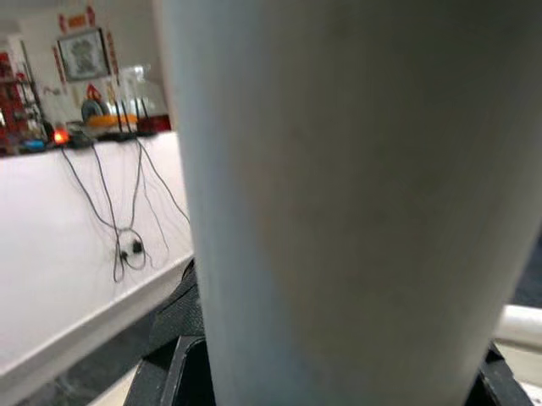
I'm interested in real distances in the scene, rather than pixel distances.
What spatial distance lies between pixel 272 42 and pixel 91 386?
426 millimetres

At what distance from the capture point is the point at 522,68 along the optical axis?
0.153 feet

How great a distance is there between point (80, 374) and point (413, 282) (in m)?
0.439

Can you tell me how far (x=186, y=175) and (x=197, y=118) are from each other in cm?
1.1

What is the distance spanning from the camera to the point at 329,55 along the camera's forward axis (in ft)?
0.150

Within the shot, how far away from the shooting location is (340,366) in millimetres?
58

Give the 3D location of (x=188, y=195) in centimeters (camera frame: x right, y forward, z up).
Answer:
(-1.5, 6.1, 0.1)

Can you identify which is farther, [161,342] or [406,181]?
[161,342]

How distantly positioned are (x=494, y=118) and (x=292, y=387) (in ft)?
0.179

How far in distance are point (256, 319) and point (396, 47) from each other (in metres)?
0.046

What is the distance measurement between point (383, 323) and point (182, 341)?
0.129ft

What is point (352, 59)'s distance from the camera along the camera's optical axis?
4.6 centimetres

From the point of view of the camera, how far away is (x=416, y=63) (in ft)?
0.148

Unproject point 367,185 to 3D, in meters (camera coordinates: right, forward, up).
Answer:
(0.013, 0.048, 0.002)

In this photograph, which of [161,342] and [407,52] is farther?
[161,342]

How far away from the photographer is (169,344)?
6.9 cm

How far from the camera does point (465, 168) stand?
0.156 ft

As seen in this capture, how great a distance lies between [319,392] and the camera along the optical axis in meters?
0.061

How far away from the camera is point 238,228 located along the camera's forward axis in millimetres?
53

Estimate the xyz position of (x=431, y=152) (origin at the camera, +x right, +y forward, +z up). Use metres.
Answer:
(0.022, 0.047, 0.006)
